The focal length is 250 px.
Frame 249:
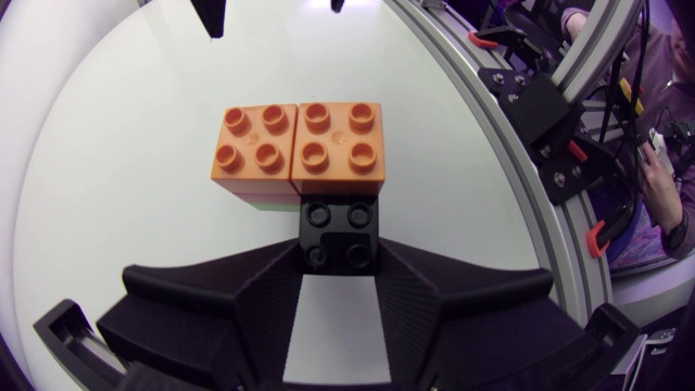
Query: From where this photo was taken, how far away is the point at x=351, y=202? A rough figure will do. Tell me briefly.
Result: Close to 10 centimeters.
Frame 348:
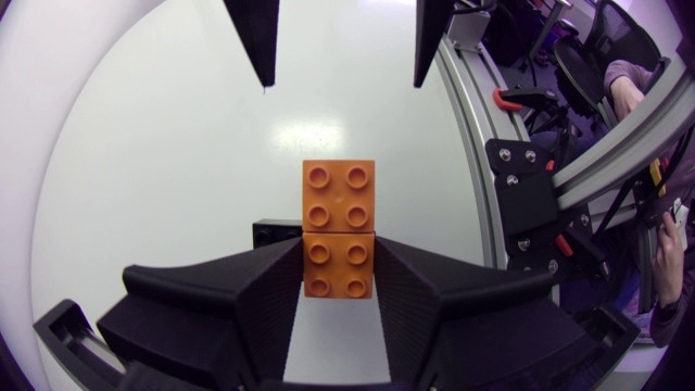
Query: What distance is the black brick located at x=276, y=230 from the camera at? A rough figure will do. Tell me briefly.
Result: It's 13 centimeters away.
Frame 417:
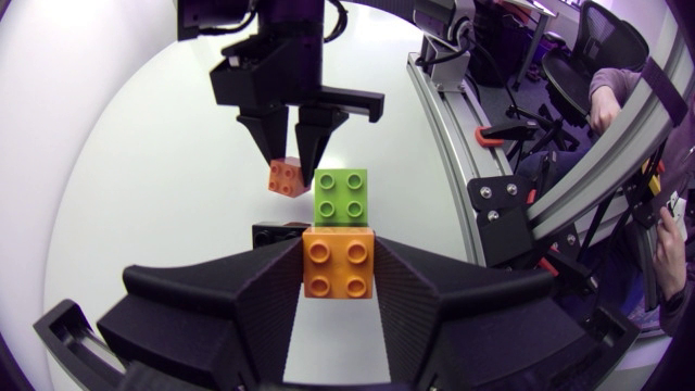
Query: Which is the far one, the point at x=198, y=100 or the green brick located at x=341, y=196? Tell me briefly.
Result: That would be the point at x=198, y=100.
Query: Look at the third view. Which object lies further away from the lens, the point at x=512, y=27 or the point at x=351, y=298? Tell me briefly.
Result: That would be the point at x=512, y=27.
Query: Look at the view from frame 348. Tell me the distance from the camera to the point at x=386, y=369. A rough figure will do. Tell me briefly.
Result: The point at x=386, y=369 sits about 17 centimeters away.
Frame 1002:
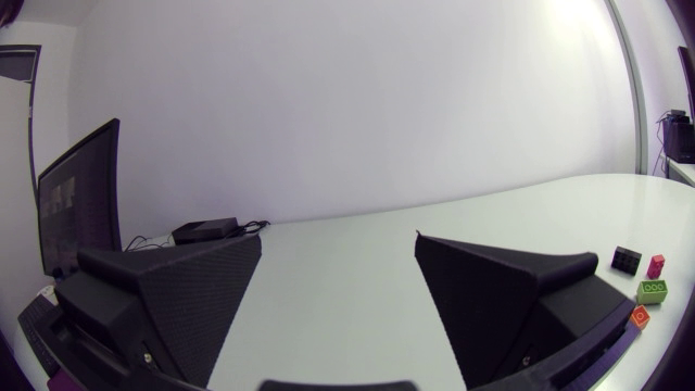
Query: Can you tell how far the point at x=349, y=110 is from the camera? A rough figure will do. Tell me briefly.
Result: The camera is 75 centimeters from the point at x=349, y=110.
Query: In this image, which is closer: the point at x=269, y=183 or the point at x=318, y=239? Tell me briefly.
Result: Should be the point at x=318, y=239.
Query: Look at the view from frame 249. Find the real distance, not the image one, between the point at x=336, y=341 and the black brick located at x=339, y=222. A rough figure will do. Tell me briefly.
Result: 11 centimeters
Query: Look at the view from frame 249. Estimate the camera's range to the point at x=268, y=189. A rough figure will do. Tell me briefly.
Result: I'd say 10 centimeters.
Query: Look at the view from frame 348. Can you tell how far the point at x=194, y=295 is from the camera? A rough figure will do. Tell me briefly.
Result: It's about 4 centimeters away.
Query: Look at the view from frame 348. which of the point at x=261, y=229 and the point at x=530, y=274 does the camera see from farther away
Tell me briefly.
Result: The point at x=261, y=229 sits farther back.
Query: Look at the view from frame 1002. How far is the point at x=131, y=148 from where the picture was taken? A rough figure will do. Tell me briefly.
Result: The point at x=131, y=148 sits about 92 centimeters away.
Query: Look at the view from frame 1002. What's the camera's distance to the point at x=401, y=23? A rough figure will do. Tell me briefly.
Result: Depth: 66 centimeters.
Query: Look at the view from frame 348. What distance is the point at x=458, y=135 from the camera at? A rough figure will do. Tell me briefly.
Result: It's 27 centimeters away.
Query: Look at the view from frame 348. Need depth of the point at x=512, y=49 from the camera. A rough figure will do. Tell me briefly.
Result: Maybe 125 centimeters.
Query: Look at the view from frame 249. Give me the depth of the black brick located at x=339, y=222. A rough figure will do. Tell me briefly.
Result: Close to 10 centimeters.
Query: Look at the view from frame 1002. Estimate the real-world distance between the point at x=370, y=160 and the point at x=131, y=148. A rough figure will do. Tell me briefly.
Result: Just about 114 centimeters.
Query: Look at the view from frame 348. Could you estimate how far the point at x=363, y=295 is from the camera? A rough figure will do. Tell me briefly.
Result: Its depth is about 10 centimeters.
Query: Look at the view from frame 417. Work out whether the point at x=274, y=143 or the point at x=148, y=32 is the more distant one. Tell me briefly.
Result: The point at x=148, y=32, by depth.
